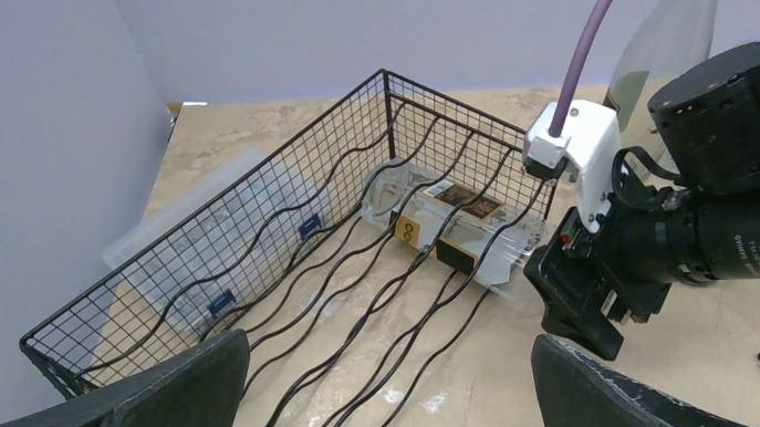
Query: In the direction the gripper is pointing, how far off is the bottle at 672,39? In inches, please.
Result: 14.2
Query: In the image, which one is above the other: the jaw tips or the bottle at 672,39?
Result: The bottle at 672,39.
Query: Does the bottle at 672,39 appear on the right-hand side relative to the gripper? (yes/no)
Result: Yes.
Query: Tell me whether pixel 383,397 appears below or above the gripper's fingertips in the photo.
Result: Below.
